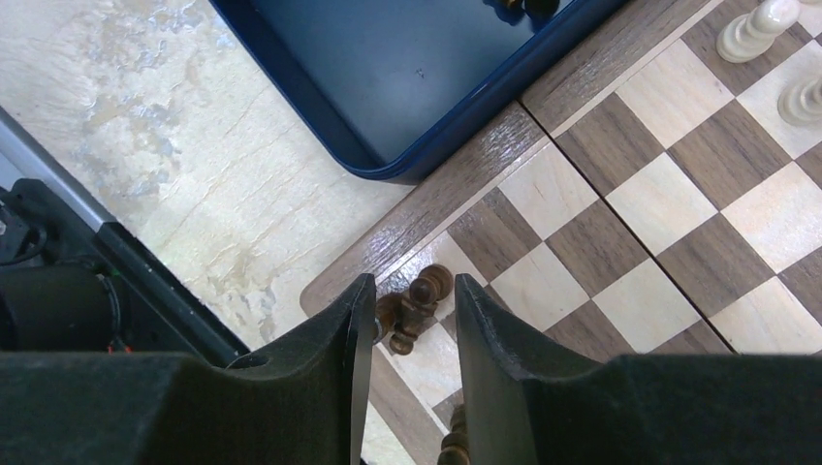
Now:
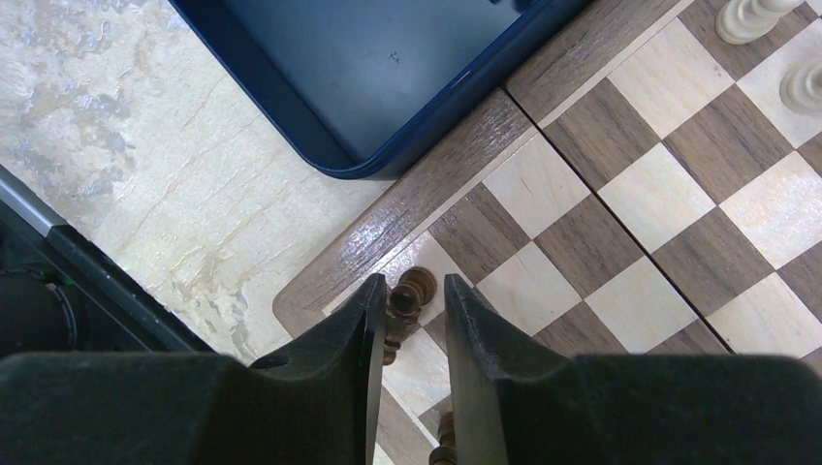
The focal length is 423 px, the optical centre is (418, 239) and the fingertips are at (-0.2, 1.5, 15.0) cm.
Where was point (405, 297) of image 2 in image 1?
[423, 290]
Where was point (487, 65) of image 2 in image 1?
[503, 79]
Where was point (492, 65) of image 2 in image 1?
[508, 79]
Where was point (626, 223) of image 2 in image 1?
[632, 226]
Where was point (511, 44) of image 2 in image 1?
[525, 60]
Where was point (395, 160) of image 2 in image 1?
[418, 163]
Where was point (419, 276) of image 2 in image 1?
[437, 272]
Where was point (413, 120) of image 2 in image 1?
[435, 127]
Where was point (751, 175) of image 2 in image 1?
[751, 184]
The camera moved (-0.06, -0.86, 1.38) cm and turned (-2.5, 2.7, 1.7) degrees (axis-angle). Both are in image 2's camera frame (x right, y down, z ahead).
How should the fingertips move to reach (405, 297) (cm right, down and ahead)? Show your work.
Same point in image 1: (423, 290)
Lens distortion: small
With the camera's turn undone = (423, 290) rotated by (2.5, -2.7, -1.7) degrees = (404, 272)
Shift in y = 272 - 297 = -25 px
Pixels from centre = 272 - 239 = 33 px
Depth = (focal length · move down - pixels from centre · move ahead) / shift = (423 · (-0.86) - 33 · 1.38) / (-25) = (-363.78 - 45.54) / (-25) = -409.32 / (-25) = 16.4 cm
Right of the camera = (x - centre x) · depth / focal length = (405 - 418) · 16.4 / 423 = -0.5 cm
Down from the camera = (y - centre y) · depth / focal length = (297 - 239) · 16.4 / 423 = 2.2 cm
From the fingertips = (right, down, depth) - fingertips = (-0.5, 2.2, 16.4) - (-0.2, 1.5, 15.0) = (-0.3, 0.7, 1.4) cm
Is that point where the fingertips would close? maybe
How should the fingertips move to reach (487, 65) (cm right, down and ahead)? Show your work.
Same point in image 1: (503, 79)
Lens distortion: small
With the camera's turn undone = (503, 79) rotated by (2.5, -2.7, -1.7) degrees = (479, 57)
Shift in x = 479 - 487 = -8 px, too small to triangulate
Estimated depth ≈ 13.5 cm
Right of the camera = (x - centre x) · depth / focal length = (487 - 418) · 13.5 / 423 = 2.2 cm
Down from the camera = (y - centre y) · depth / focal length = (65 - 239) · 13.5 / 423 = -5.6 cm
From the fingertips = (right, down, depth) - fingertips = (2.2, -5.6, 13.5) - (-0.2, 1.5, 15.0) = (2.4, -7.1, -1.5) cm
Is that point where the fingertips would close? no
